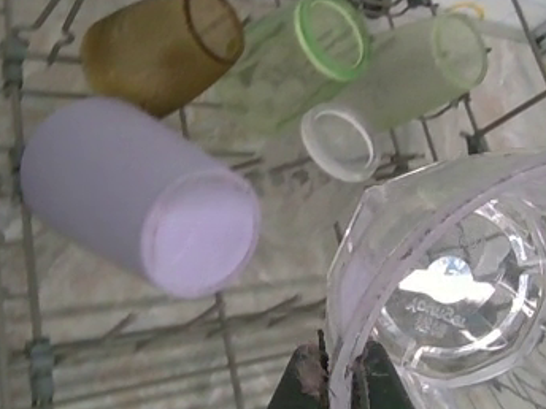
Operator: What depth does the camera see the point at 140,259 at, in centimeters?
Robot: 26.8 centimeters.
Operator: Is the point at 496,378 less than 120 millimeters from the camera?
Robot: No.
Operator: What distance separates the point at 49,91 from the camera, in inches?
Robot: Somewhere near 17.2 inches.
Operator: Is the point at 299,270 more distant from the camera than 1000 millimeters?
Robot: No.
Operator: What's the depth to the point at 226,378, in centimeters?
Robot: I'd estimate 42.2 centimeters.
